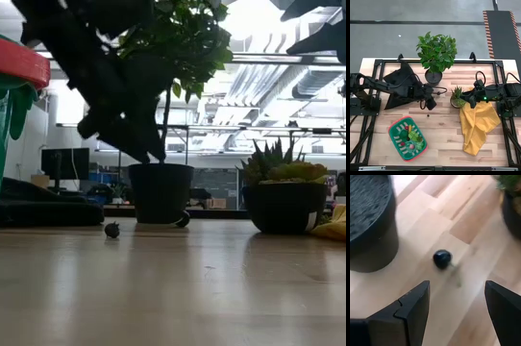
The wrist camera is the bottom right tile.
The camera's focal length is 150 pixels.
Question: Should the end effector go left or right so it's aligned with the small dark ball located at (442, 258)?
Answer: left

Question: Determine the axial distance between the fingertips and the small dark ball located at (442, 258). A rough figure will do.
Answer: 9 centimetres

